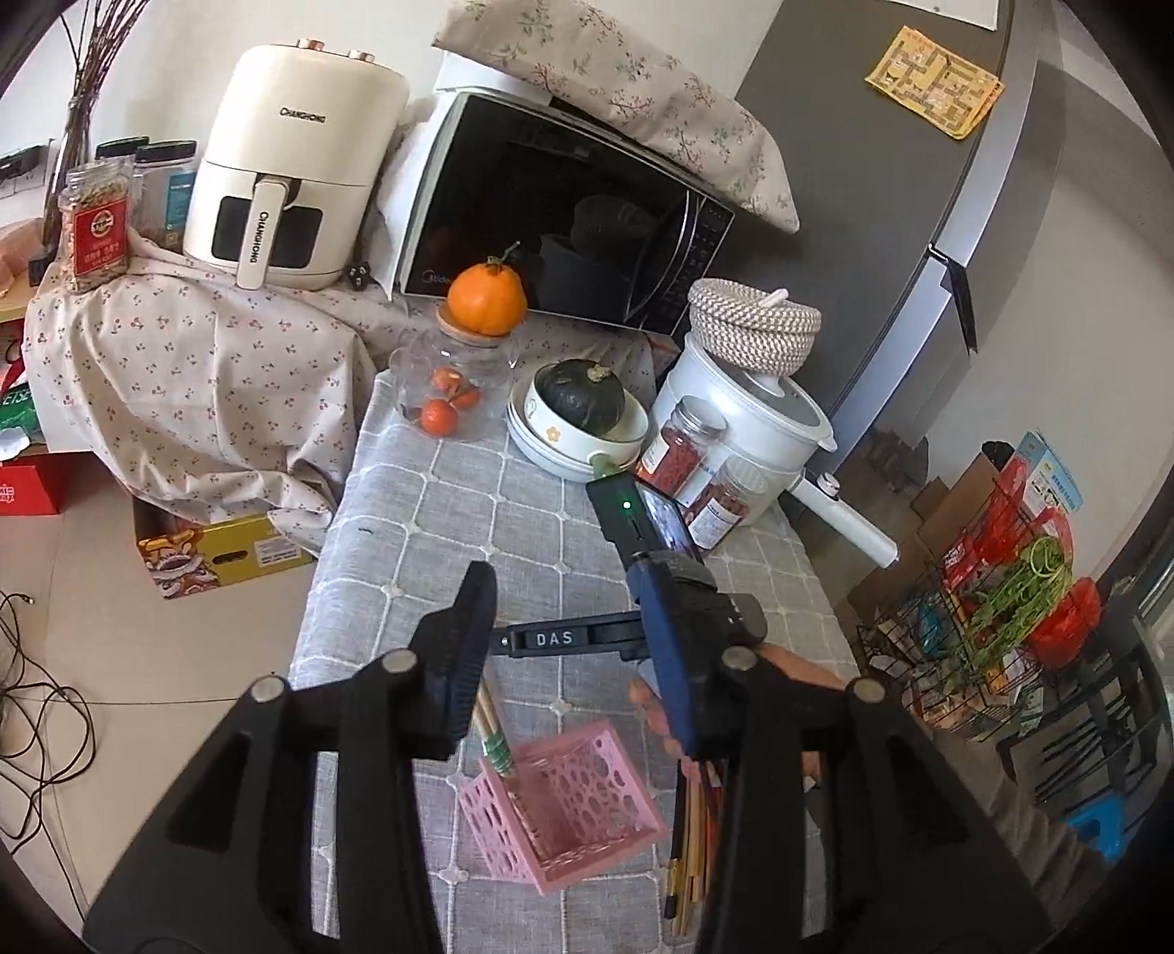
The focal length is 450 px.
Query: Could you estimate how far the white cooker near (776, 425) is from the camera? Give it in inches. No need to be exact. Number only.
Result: 18
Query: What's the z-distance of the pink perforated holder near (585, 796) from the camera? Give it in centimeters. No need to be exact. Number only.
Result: 22
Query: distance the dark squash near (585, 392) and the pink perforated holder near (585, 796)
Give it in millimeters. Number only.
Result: 398
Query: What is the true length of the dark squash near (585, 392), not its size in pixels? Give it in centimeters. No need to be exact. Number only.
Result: 11
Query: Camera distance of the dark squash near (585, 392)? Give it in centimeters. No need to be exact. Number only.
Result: 50
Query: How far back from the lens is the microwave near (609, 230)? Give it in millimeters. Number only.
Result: 539
